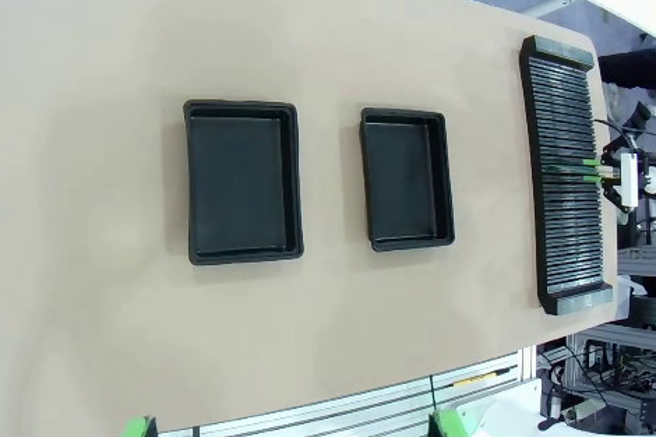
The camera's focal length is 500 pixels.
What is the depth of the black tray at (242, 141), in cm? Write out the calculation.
Actual size ≈ 13.0 cm
Opposite edges: (191, 183), (298, 179)
Size in the image = √((298 − 191)² + (183 − 179)²) = 107 px
Depth = focal length × actual size / size in the image = 500 × 13.0 / 107 = 60.7 cm
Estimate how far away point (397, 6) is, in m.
0.670
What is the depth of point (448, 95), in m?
0.711
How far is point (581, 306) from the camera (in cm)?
79.0
